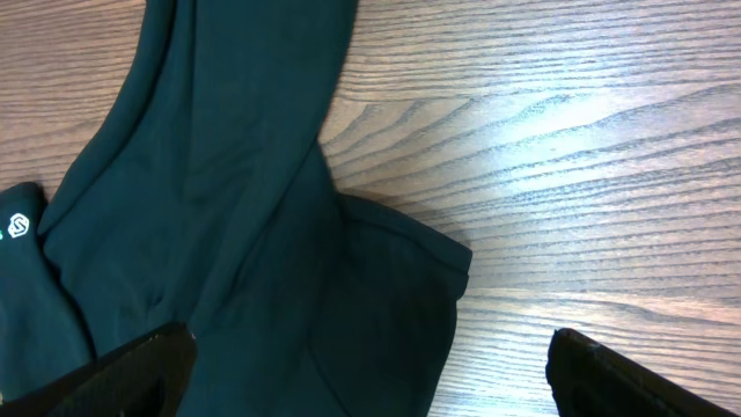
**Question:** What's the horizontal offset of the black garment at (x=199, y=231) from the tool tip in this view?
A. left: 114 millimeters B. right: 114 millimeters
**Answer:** A. left: 114 millimeters

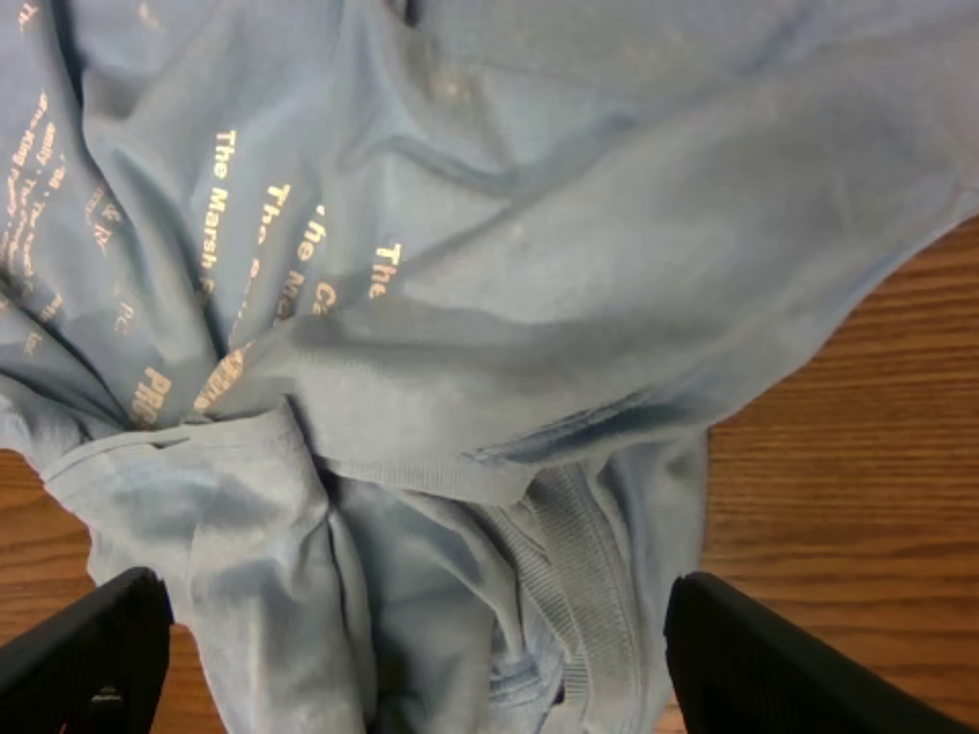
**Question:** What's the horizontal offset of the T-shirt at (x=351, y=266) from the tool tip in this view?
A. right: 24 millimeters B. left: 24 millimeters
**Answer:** B. left: 24 millimeters

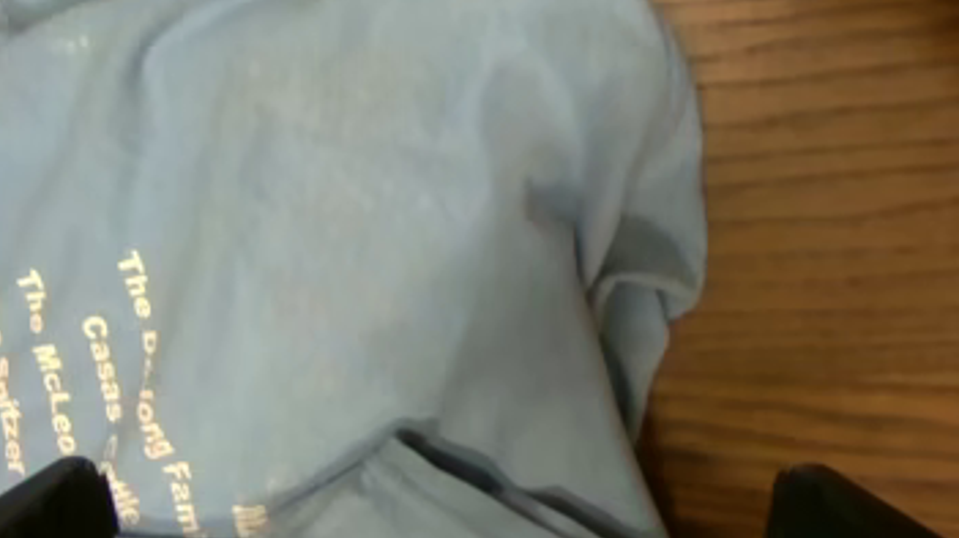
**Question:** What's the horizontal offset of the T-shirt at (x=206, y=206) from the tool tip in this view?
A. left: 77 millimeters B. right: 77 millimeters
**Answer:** A. left: 77 millimeters

